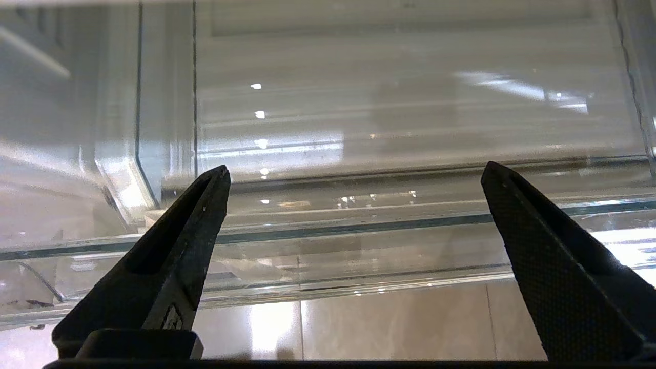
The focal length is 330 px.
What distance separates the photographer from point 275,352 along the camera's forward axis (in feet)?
3.412

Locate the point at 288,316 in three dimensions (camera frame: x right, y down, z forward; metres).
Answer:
(-0.132, 0.426, 1.076)

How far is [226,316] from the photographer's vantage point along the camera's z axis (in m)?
1.067

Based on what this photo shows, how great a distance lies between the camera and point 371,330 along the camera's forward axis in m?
1.075

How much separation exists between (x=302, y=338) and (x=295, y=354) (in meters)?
0.053

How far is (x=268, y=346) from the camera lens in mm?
1055

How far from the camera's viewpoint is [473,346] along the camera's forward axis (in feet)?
3.540

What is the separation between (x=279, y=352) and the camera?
1040 mm

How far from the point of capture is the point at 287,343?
1059 millimetres

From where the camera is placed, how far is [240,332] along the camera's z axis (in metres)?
1.064

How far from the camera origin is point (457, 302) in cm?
110.2

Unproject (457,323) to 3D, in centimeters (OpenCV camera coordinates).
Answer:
(42.7, 45.4, 109.0)

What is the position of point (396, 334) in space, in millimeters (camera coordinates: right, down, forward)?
(221, 484, 1077)
